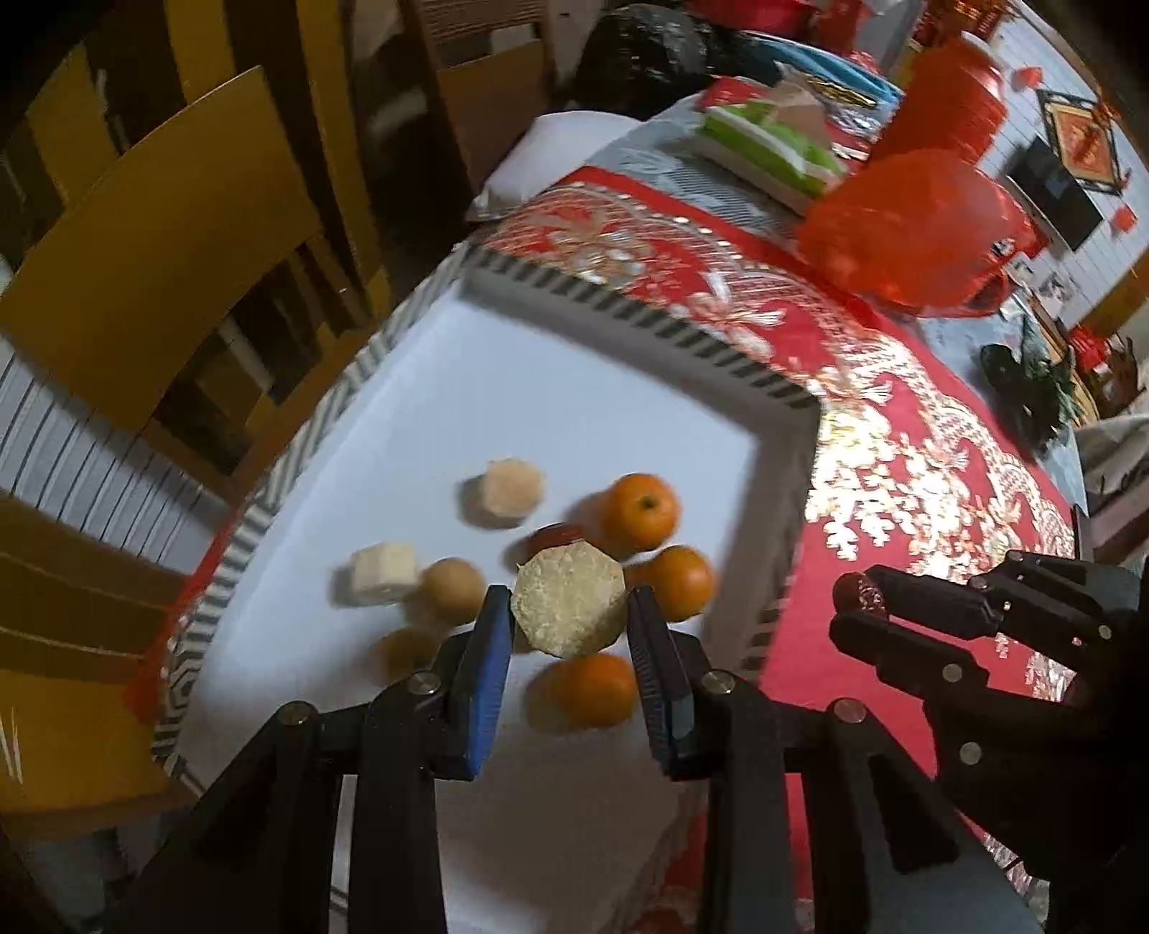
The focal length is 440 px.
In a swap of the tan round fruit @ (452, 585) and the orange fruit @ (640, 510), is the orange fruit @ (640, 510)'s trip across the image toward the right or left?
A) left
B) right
A

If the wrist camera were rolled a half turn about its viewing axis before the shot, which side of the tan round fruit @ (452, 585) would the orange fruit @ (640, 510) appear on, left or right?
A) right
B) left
B

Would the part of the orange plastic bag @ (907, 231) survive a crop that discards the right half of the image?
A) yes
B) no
B

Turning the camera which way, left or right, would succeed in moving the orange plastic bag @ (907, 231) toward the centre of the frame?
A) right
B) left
A

